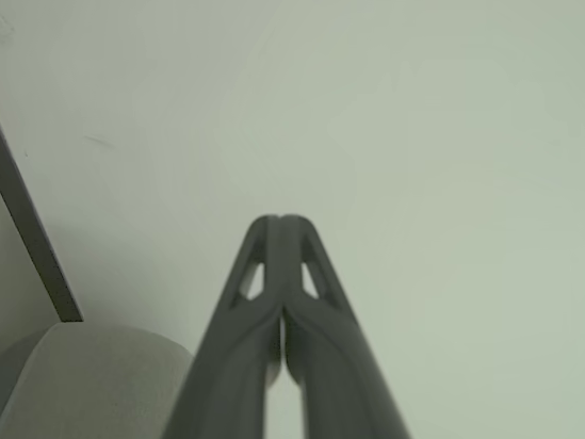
Which sits in front relative to the camera, point (312, 193) or point (442, 13)? point (442, 13)
Compute the depth of point (0, 43) in camera coordinates. Use mm. 689
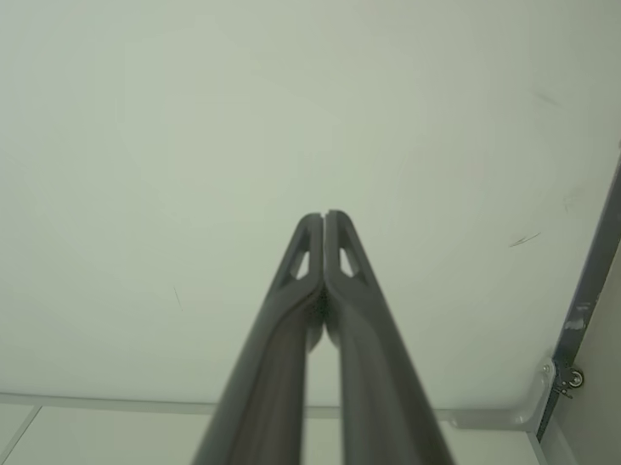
Which sits in front relative to the camera, point (505, 67) or point (0, 338)? point (505, 67)
Compute the depth of point (617, 394) in camera coordinates. Use mm. 813
